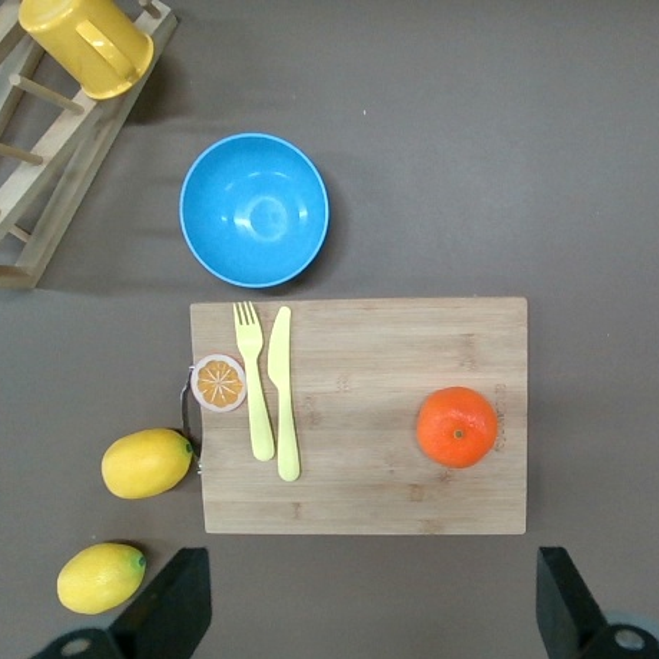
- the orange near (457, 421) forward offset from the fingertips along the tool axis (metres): 0.324
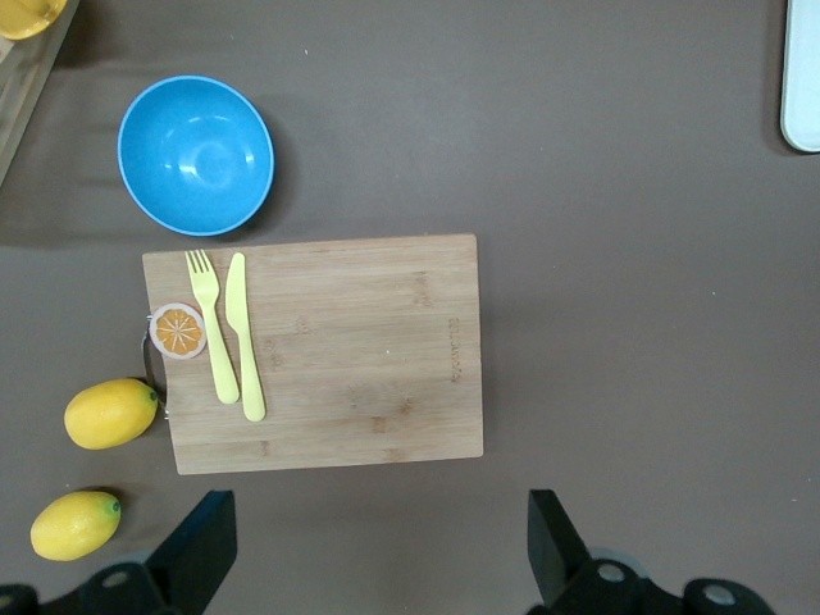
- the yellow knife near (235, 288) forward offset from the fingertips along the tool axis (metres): 0.331
